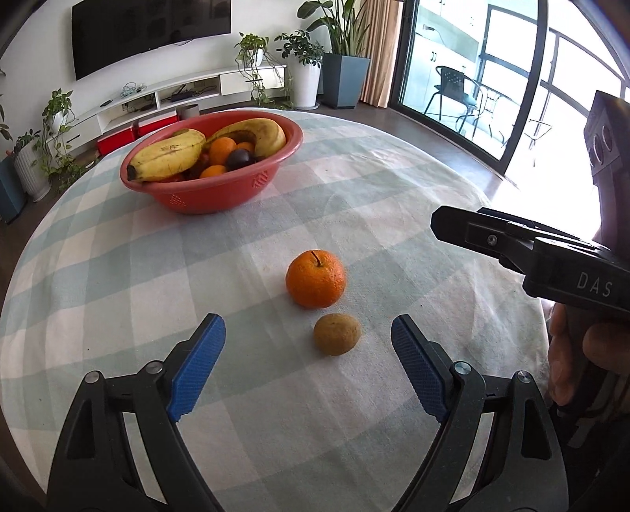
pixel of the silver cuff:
not in view
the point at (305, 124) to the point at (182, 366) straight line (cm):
41.7
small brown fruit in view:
yes
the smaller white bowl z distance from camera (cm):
not in view
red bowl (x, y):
(221, 189)
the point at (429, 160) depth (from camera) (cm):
33.2
